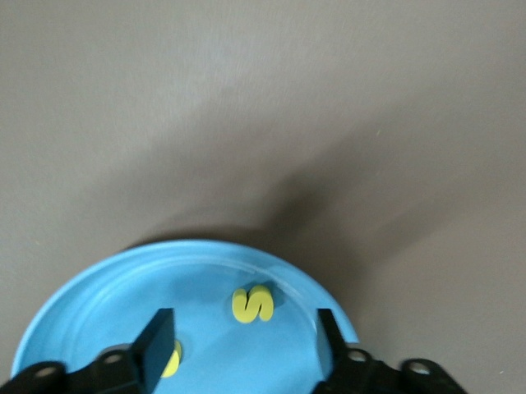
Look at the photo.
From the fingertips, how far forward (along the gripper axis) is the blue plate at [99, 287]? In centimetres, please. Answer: ~0.9 cm
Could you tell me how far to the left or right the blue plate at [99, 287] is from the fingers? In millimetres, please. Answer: Left: 80 mm
